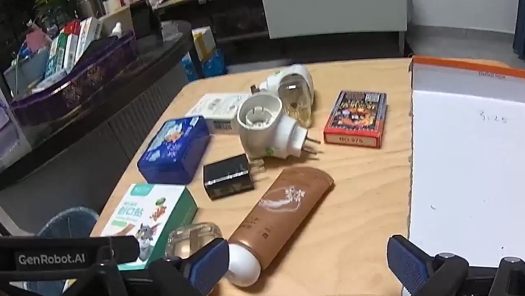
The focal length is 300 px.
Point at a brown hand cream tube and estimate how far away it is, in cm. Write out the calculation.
Location: (295, 192)
Endpoints: (253, 207), (290, 236)
Size in pixels = sqrt((290 - 253)^2 + (236 - 207)^2) = 47 px
Real size ≈ 3.6 cm
Depth = focal length * real size / size in pixels = 300 * 3.6 / 47 = 23.0 cm
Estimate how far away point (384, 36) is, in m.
1.489
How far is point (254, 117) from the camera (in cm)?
29.2
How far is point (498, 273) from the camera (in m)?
0.074
